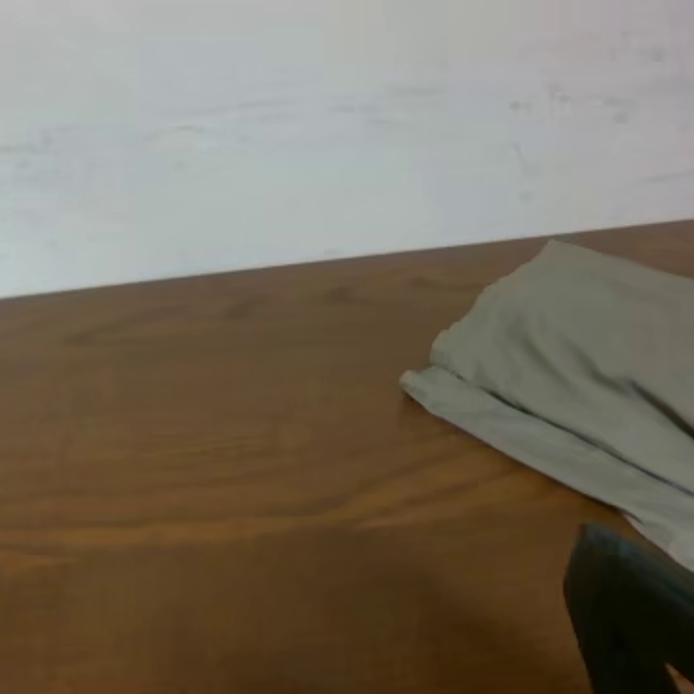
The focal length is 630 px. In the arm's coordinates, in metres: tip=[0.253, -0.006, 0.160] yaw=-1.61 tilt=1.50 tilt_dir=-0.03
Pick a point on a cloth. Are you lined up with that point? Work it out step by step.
Cloth: pixel (671, 388)
Spot straight below the gripper: below the picture
Error right in the picture ~ 0.224 m
Error up in the picture ~ 0.240 m
Picture right, in the arm's axes = (cos(yaw), sin(yaw)) = (cos(-1.61), sin(-1.61)) = (-0.039, -0.999)
Picture up, in the arm's axes = (-sin(yaw), cos(yaw)) = (0.999, -0.039)
Move = error right * picture right + error up * picture up = 0.224 * (-0.039, -0.999) + 0.240 * (0.999, -0.039) = (0.231, -0.233) m
New position = tip + move = (0.253, -0.006) + (0.231, -0.233) = (0.484, -0.239) m
Distance to move = sqrt(0.231**2 + (-0.233)**2) = 0.328 m
Lined up (within 0.02 m)? 0.328 >= 0.02, so no
